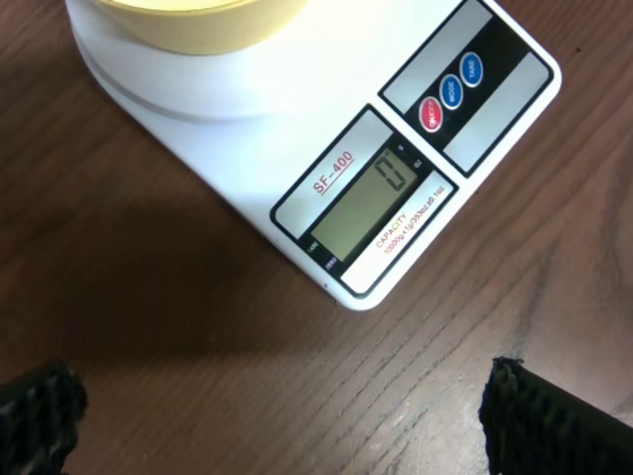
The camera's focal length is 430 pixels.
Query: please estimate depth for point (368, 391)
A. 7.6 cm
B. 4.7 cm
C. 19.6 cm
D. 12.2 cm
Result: C
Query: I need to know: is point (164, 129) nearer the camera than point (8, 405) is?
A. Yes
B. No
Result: B
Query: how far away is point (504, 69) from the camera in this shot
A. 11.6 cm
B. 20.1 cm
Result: B
